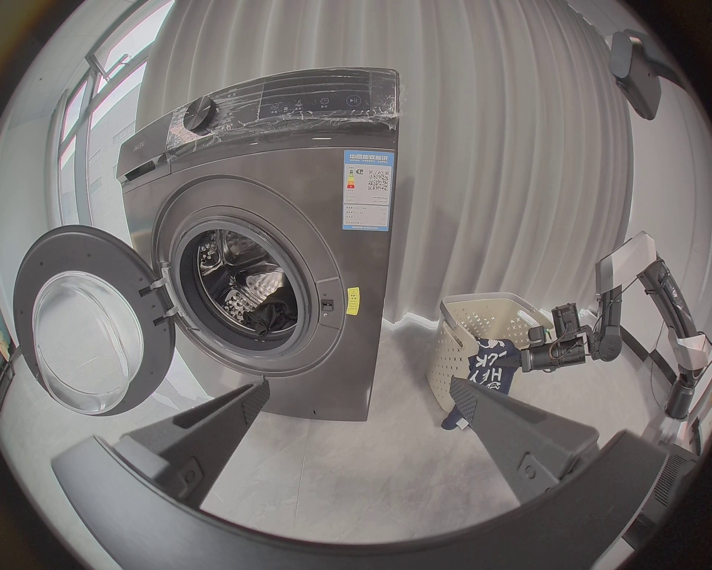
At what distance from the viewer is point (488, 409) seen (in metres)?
0.061

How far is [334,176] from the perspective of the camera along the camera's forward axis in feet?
0.770

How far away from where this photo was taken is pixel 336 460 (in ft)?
1.419

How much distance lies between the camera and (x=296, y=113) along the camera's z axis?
18.8 centimetres

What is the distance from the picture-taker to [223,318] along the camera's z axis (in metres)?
0.445

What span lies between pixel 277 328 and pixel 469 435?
701mm

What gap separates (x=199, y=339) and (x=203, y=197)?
36.7 centimetres

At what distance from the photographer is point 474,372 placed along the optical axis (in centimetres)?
39.2

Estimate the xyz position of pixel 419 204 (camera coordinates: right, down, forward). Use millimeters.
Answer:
(270, -342, 757)

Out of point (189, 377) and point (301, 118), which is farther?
point (189, 377)

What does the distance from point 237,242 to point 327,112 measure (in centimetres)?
57.4

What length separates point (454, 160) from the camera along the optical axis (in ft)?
2.197

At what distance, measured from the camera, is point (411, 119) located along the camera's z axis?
0.578 metres

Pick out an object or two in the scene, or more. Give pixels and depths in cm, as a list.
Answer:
- grey washing machine (297, 186): 24.2 cm
- dark garment (269, 314): 49.9 cm

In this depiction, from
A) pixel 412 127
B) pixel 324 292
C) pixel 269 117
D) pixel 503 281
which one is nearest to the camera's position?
pixel 269 117

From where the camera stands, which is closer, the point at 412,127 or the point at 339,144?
the point at 339,144

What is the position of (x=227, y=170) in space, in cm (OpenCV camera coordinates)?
(-19.2, -17.1, 22.8)
